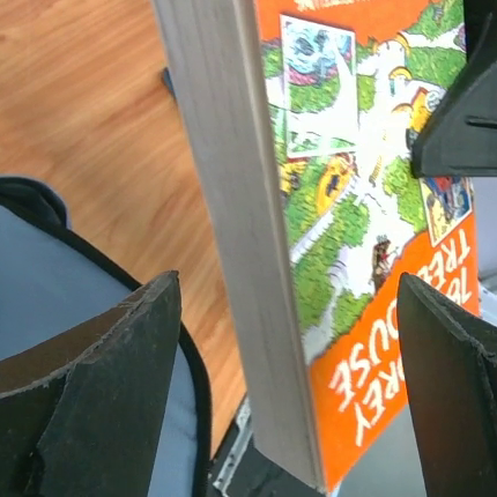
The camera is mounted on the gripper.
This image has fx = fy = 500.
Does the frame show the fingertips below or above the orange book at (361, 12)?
below
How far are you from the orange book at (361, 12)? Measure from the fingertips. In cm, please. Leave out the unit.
8.8
